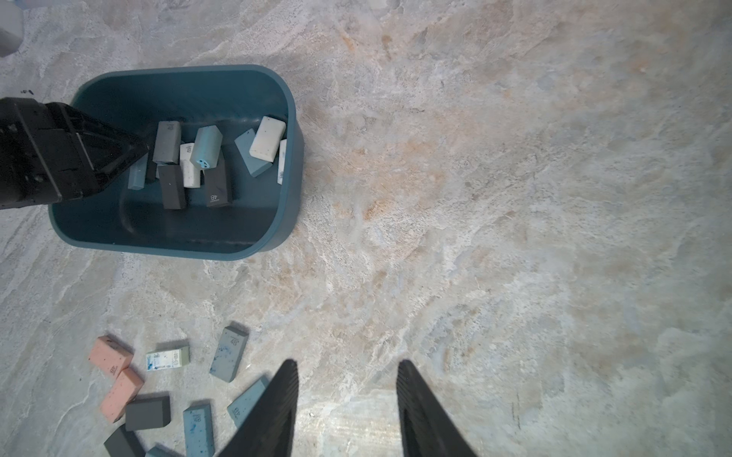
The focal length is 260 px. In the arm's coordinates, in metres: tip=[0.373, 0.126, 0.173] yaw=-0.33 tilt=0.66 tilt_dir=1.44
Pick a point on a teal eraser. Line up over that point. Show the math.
Teal eraser: pixel (207, 146)
Going straight down, the gripper lands at: (375, 316)
Error right in the picture ~ -0.168 m
Error up in the picture ~ 0.156 m
Picture right, in the arm's axes = (cos(yaw), sin(yaw)) = (cos(-0.33), sin(-0.33)) = (0.946, -0.324)
Picture up, in the arm's axes = (-sin(yaw), cos(yaw)) = (0.324, 0.946)
Move = error right * picture right + error up * picture up = -0.168 * (0.946, -0.324) + 0.156 * (0.324, 0.946) = (-0.108, 0.202) m
Goal = tip + move = (0.373, 0.126) + (-0.108, 0.202) = (0.265, 0.328) m
Distance to move = sqrt((-0.108)**2 + 0.202**2) = 0.229 m
Lined up before the move (within 0.02 m)? 0.229 >= 0.02, so no
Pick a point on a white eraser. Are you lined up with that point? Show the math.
White eraser: pixel (270, 130)
Going straight down, the gripper lands at: (375, 316)
Error right in the picture ~ -0.107 m
Error up in the picture ~ 0.177 m
Picture right, in the arm's axes = (cos(yaw), sin(yaw)) = (cos(-0.33), sin(-0.33)) = (0.946, -0.324)
Picture up, in the arm's axes = (-sin(yaw), cos(yaw)) = (0.324, 0.946)
Move = error right * picture right + error up * picture up = -0.107 * (0.946, -0.324) + 0.177 * (0.324, 0.946) = (-0.044, 0.202) m
Goal = tip + move = (0.373, 0.126) + (-0.044, 0.202) = (0.329, 0.328) m
Distance to move = sqrt((-0.044)**2 + 0.202**2) = 0.207 m
Lined up (within 0.02 m)? 0.207 >= 0.02, so no
